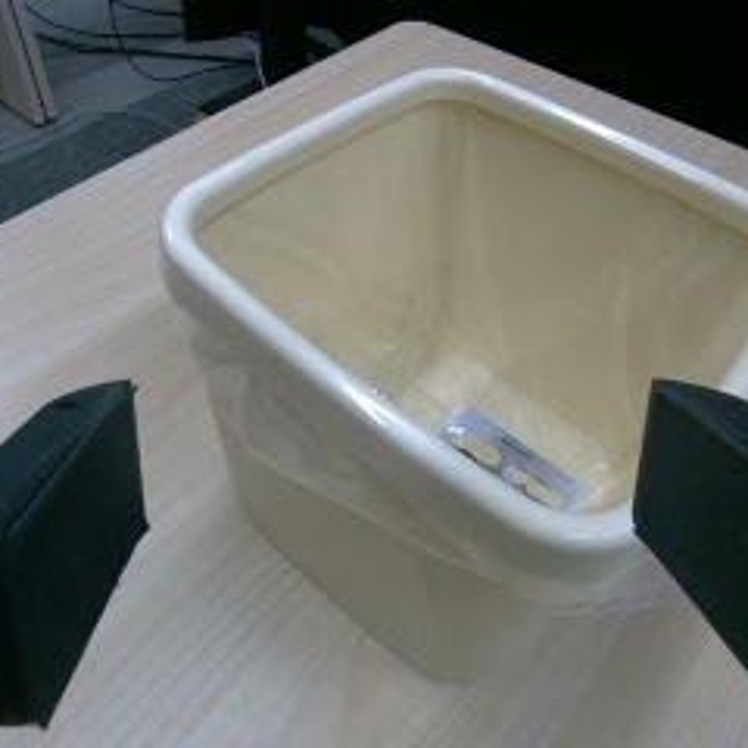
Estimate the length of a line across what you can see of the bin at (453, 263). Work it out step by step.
Real span: about 20.2 cm
Edge pixels: (326, 591), (558, 108)
Apparent span = sqrt((558 - 326)^2 + (591 - 108)^2) = 536 px
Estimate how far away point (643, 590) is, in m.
0.288
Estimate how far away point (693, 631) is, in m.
0.280
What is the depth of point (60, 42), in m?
1.853
